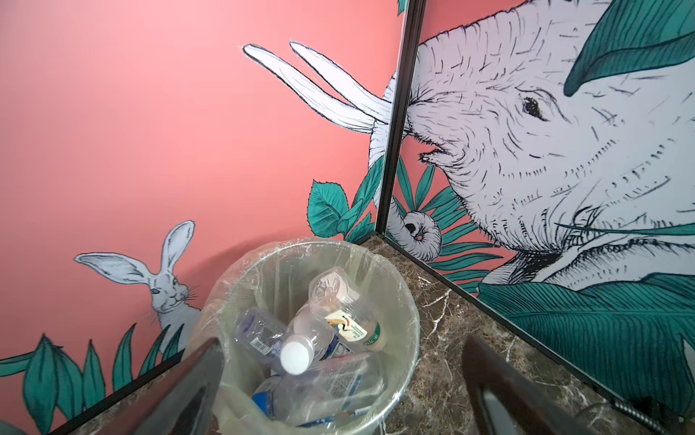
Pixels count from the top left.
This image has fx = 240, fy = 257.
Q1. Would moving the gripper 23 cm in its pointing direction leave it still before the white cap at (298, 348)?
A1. No.

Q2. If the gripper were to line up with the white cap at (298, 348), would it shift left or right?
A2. left

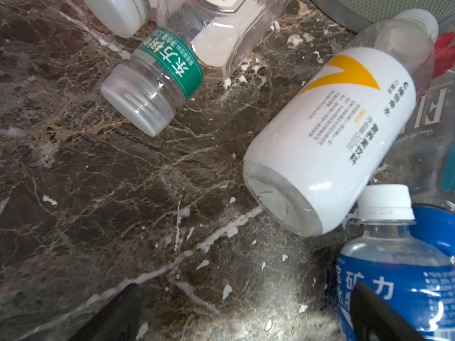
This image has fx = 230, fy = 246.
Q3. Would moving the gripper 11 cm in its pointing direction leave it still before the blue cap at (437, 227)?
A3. No.

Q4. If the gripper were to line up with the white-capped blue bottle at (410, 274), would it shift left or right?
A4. right

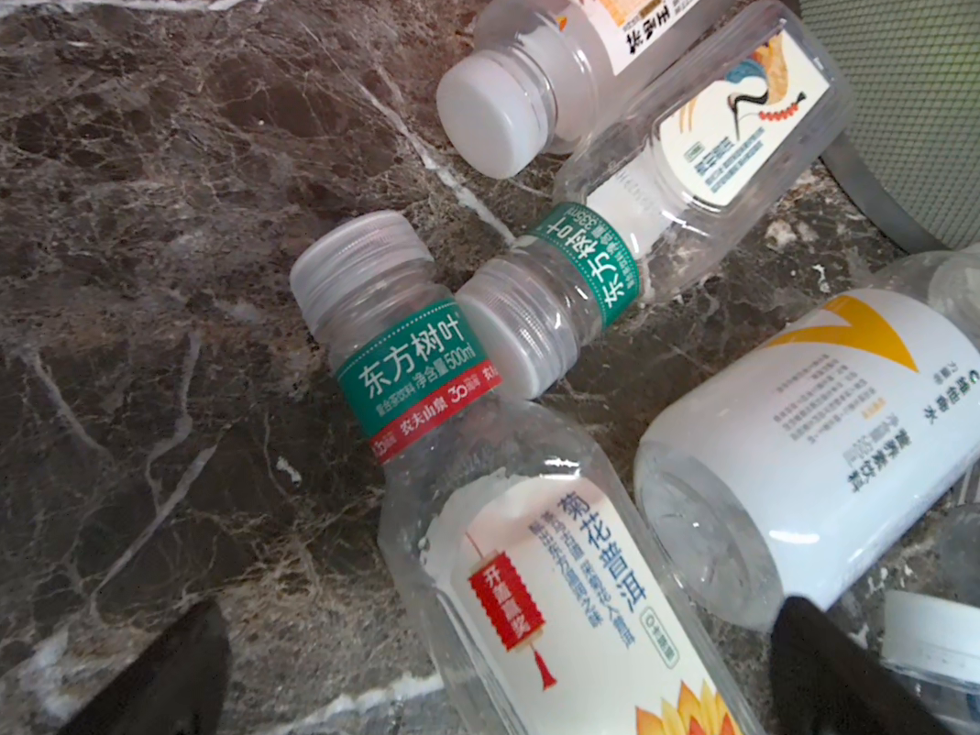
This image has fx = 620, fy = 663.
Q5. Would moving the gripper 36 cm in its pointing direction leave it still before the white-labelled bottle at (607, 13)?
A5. No.

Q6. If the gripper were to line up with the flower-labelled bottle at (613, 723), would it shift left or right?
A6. right

